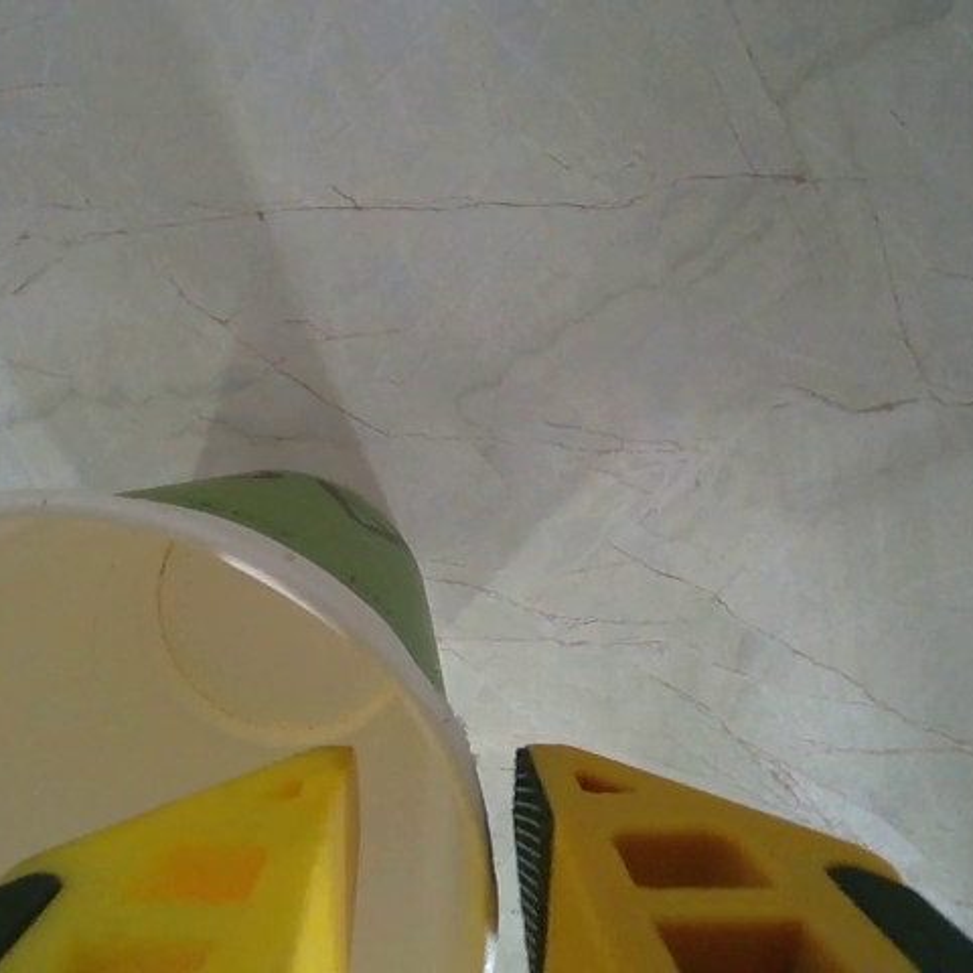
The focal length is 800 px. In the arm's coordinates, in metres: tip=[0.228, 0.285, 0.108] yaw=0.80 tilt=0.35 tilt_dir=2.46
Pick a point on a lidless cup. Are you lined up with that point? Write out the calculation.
Lidless cup: at (51, 669)
Where the gripper would land: (449, 595)
Error right in the picture ≈ -0.067 m
Error up in the picture ≈ 0.000 m
Picture right, in the arm's axes = (cos(yaw), sin(yaw)) = (cos(0.80), sin(0.80)) = (0.697, 0.717)
Picture up, in the arm's axes = (-sin(yaw), cos(yaw)) = (-0.717, 0.697)
Move = error right · picture right + error up · picture up = -0.067 · (0.697, 0.717) + 0.000 · (-0.717, 0.697) = (-0.047, -0.048) m
Target = tip + move = (0.228, 0.285) + (-0.047, -0.048) = (0.181, 0.237) m
Length of the move = √((-0.047)² + (-0.048)²) = 0.067 m
Lined up (within 0.02 m)? 0.067 ≥ 0.02, so no
